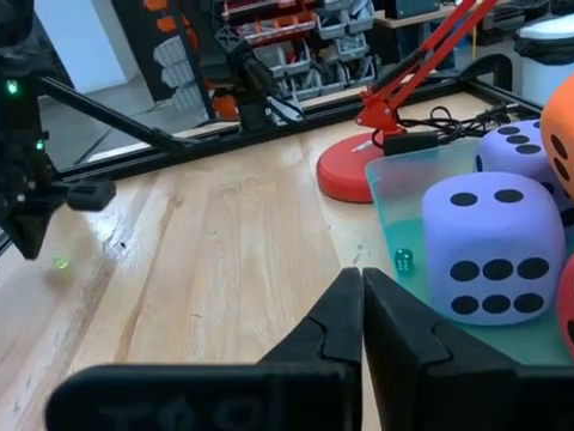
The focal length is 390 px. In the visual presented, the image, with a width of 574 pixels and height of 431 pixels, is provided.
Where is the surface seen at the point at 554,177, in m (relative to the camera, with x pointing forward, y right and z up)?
(0.261, 0.190, 0.027)

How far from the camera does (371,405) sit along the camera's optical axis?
23.3 centimetres

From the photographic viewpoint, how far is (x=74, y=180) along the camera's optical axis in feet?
2.22

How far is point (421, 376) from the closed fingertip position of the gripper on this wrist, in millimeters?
50

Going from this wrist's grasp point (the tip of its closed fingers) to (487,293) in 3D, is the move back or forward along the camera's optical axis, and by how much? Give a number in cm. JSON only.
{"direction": "forward", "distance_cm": 12.4}

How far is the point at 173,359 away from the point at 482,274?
23.2 centimetres

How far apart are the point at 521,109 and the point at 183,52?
2241 millimetres

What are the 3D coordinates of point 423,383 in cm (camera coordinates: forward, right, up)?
(5.7, 2.1, -2.5)

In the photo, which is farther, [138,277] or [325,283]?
[138,277]

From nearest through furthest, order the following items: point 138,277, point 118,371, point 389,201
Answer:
point 118,371 < point 389,201 < point 138,277

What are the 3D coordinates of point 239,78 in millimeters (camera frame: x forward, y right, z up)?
(605, -71, 209)

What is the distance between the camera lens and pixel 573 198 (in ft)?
0.78

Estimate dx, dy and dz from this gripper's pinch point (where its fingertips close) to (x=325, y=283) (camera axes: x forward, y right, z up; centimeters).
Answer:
(22.8, 1.4, -3.9)

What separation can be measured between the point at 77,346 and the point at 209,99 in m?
2.30

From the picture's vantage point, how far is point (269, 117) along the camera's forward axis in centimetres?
66.9

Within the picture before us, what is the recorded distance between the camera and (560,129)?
203mm

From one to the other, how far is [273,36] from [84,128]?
2.37 metres

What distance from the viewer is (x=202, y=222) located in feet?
1.57

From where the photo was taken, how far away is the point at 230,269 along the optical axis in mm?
386

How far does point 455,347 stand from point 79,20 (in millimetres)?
4947

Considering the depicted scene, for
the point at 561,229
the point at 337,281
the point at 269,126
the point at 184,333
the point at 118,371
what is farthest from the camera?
the point at 269,126

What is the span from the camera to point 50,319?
1.286 feet

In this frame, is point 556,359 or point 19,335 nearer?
point 556,359

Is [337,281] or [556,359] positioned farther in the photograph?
[556,359]

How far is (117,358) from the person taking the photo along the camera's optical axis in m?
0.33

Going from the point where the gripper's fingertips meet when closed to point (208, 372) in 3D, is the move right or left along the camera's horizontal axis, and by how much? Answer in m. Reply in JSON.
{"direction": "left", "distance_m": 0.028}

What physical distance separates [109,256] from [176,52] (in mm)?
2220
